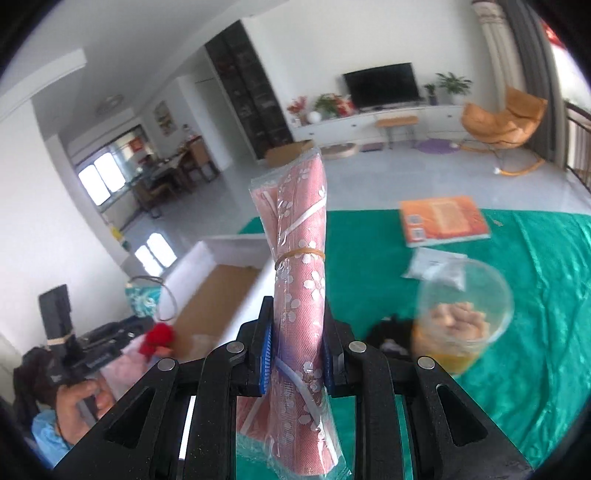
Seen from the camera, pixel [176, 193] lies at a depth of 13.1 feet.
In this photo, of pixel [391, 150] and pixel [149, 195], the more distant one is pixel [149, 195].
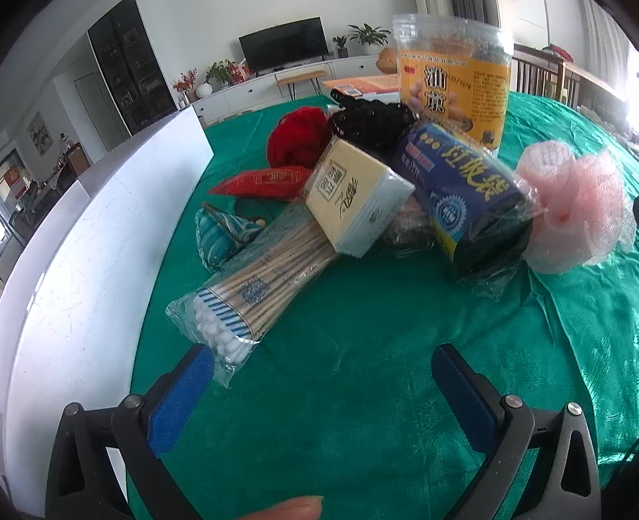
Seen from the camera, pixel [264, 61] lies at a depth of 7.0 feet.
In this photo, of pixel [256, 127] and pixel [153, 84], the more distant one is pixel [153, 84].
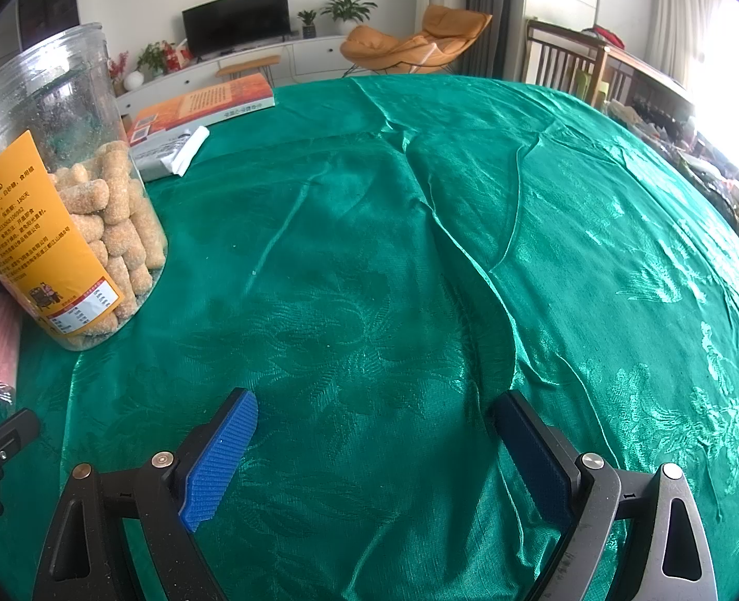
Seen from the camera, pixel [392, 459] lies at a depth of 0.3 feet.
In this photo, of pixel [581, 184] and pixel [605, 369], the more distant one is pixel [581, 184].
